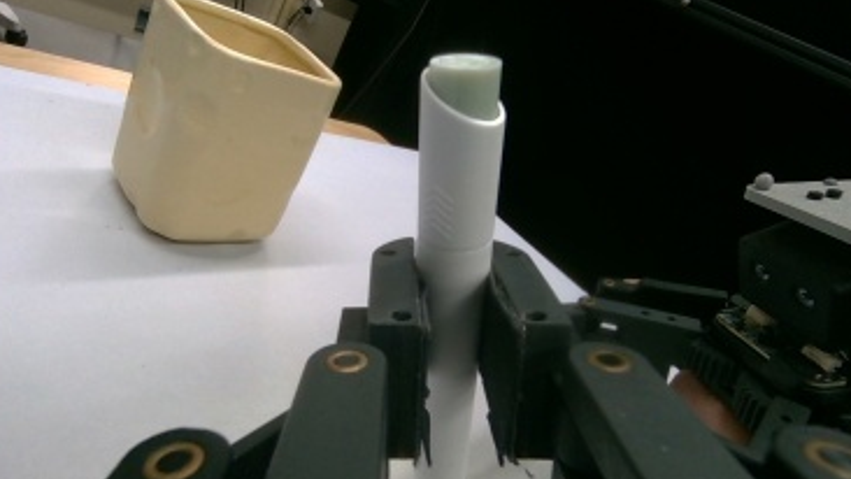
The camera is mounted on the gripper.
(1) The white marker @ x=463, y=115 is the target. Does the cup @ x=233, y=89 need to go farther from the camera or closer to it to reach it? Answer with one word.
Solution: closer
(2) I'm trying to figure out the layout here. Is the cup @ x=233, y=89 on the left or the right of the white marker @ x=463, y=115 in the photo?
Solution: left
(3) Is the cup @ x=233, y=89 narrower than 8 inches or not?
Solution: Yes.
